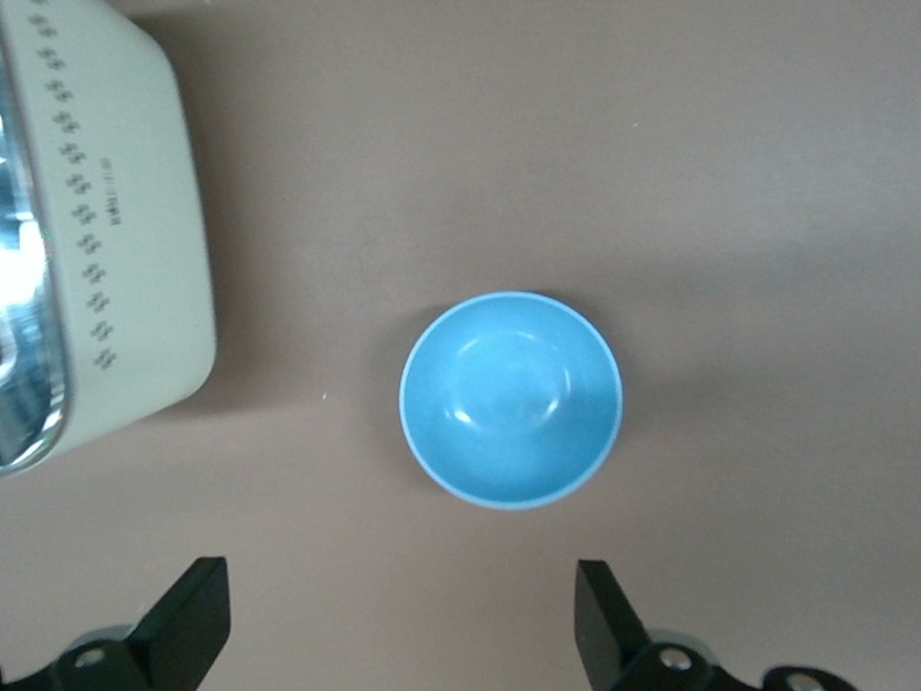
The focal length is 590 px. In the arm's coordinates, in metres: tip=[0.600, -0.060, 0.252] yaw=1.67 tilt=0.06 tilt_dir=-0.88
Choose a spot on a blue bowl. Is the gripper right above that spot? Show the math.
Blue bowl: at (510, 401)
Going straight down, the gripper lands at: (441, 422)
Error right in the picture: about 0.046 m
Error up in the picture: about 0.012 m
Picture right, in the arm's axes = (cos(yaw), sin(yaw)) = (cos(1.67), sin(1.67)) = (-0.099, 0.995)
Picture up, in the arm's axes = (-sin(yaw), cos(yaw)) = (-0.995, -0.099)
Move = error right * picture right + error up * picture up = 0.046 * (-0.099, 0.995) + 0.012 * (-0.995, -0.099) = (-0.016, 0.045) m
Target = tip + move = (0.600, -0.060) + (-0.016, 0.045) = (0.584, -0.015) m
Length of the move = sqrt((-0.016)^2 + 0.045^2) = 0.048 m
Lined up (within 0.02 m)? 0.048 >= 0.02, so no
